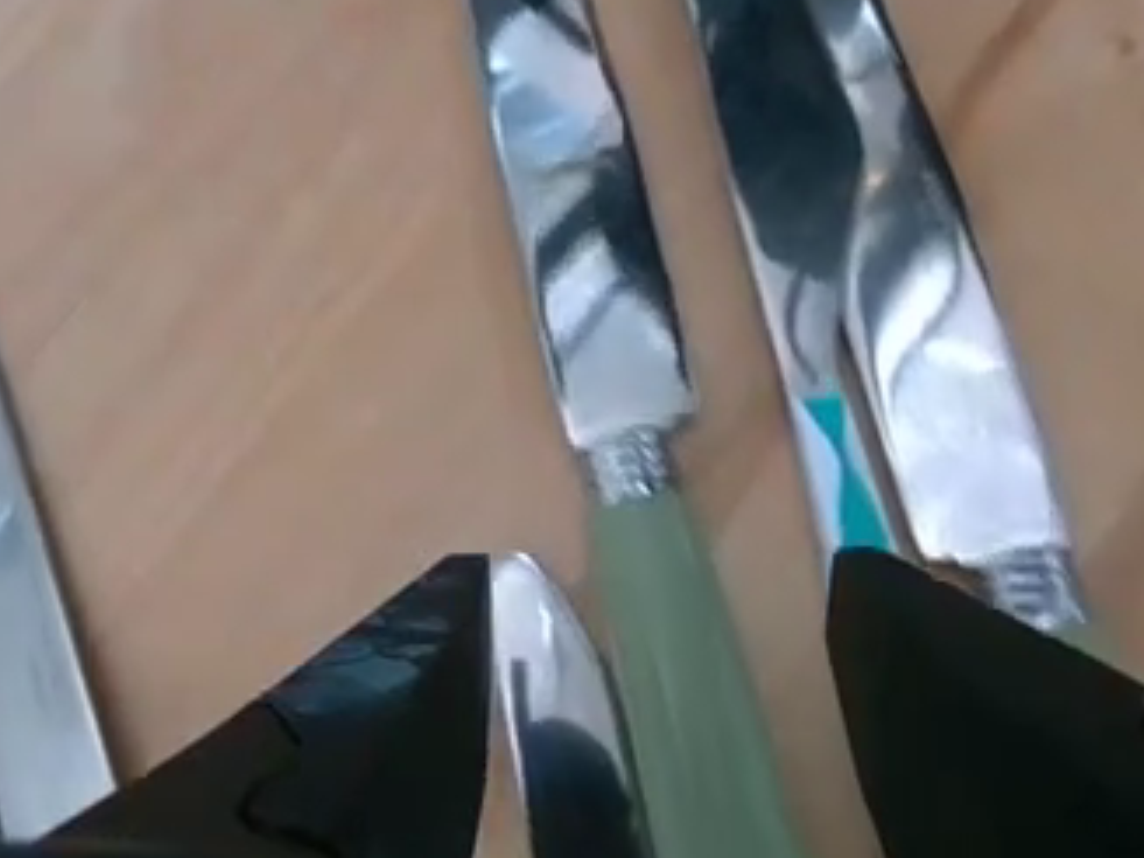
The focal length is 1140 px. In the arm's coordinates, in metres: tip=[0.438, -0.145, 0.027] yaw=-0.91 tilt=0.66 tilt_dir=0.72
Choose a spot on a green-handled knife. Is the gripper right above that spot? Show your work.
Green-handled knife: at (711, 789)
Where the gripper would land: (644, 635)
Gap right in the image ≈ 0.008 m
Gap up in the image ≈ -0.018 m
Image right, in the arm's axes = (cos(yaw), sin(yaw)) = (cos(-0.91), sin(-0.91)) = (0.614, -0.790)
Image up, in the arm's axes = (-sin(yaw), cos(yaw)) = (0.790, 0.614)
Move = gap right * image right + gap up * image up = 0.008 * (0.614, -0.790) + (-0.018) * (0.790, 0.614) = (-0.009, -0.017) m
Goal = tip + move = (0.438, -0.145) + (-0.009, -0.017) = (0.429, -0.162) m
Length of the move = sqrt((-0.009)^2 + (-0.017)^2) = 0.019 m
Lined up (within 0.02 m)? 0.019 < 0.02, so yes
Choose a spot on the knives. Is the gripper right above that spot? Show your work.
Knives: at (558, 159)
Where the gripper would land: (644, 635)
Gap right in the image ≈ -0.010 m
Gap up in the image ≈ 0.066 m
Image right, in the arm's axes = (cos(yaw), sin(yaw)) = (cos(-0.91), sin(-0.91)) = (0.614, -0.790)
Image up, in the arm's axes = (-sin(yaw), cos(yaw)) = (0.790, 0.614)
Move = gap right * image right + gap up * image up = -0.010 * (0.614, -0.790) + 0.066 * (0.790, 0.614) = (0.046, 0.048) m
Goal = tip + move = (0.438, -0.145) + (0.046, 0.048) = (0.484, -0.097) m
Length of the move = sqrt(0.046^2 + 0.048^2) = 0.066 m
Lined up (within 0.02 m)? 0.066 >= 0.02, so no
